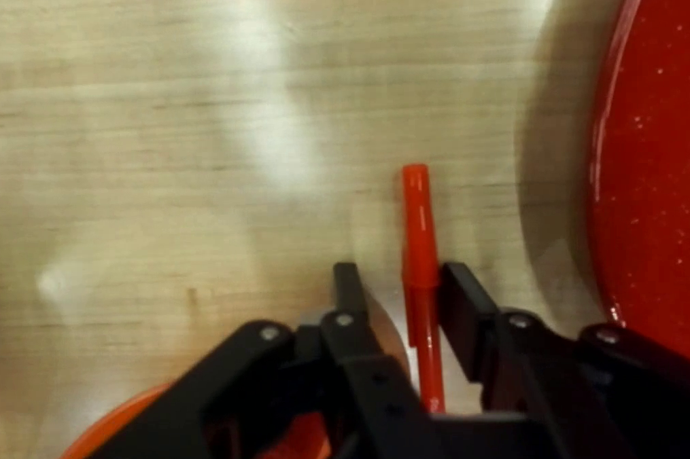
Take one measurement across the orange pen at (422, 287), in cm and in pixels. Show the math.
True size ≈ 1.1 cm
Endpoints: (403, 289), (437, 287)
Size in the image = √((437 − 403)² + (289 − 287)²) = 34 px
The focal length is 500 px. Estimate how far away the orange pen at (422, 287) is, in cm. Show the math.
Distance from the camera = focal length × true size / size in the image = 500 × 1.1 / 34 = 16.2 cm
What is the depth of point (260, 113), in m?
0.154
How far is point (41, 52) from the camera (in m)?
0.154
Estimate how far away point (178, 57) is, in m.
0.151
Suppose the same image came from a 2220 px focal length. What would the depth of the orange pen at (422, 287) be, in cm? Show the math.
Distance from the camera = focal length × true size / size in the image = 2220 × 1.1 / 34 = 71.8 cm
